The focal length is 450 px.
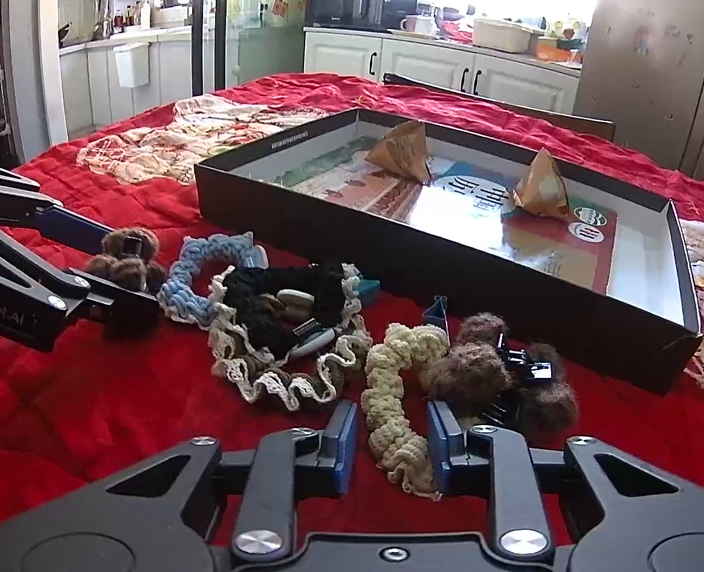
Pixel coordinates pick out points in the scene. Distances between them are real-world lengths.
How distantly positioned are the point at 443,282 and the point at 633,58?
1342 millimetres

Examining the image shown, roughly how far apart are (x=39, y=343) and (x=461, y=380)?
15.1 centimetres

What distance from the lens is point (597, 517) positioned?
0.188 feet

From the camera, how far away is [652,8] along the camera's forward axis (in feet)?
3.04

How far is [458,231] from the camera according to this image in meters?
0.30

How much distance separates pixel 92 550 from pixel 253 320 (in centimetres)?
14.4

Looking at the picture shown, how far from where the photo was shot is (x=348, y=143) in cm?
43.5

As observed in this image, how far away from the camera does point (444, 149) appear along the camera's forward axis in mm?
411

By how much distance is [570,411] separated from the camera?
134mm

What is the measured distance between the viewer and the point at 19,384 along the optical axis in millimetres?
172

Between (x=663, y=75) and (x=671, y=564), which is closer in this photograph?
(x=671, y=564)

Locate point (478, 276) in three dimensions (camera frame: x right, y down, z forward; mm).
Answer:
(61, -5, 213)

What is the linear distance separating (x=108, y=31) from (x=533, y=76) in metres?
3.36

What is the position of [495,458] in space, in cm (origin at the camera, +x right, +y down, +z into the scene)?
(2.7, 3.3, 7.9)

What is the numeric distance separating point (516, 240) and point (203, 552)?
0.29 m

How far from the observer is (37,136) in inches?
46.59

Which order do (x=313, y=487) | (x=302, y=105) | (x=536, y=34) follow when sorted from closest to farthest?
1. (x=313, y=487)
2. (x=302, y=105)
3. (x=536, y=34)

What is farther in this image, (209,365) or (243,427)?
(209,365)

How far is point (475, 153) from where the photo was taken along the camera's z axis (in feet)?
1.30

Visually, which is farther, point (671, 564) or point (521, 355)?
point (521, 355)

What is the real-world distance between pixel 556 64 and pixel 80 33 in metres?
3.85

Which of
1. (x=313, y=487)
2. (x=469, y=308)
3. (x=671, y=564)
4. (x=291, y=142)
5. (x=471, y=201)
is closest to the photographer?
(x=671, y=564)

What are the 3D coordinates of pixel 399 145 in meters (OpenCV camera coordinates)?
(0.038, -0.117, 0.360)
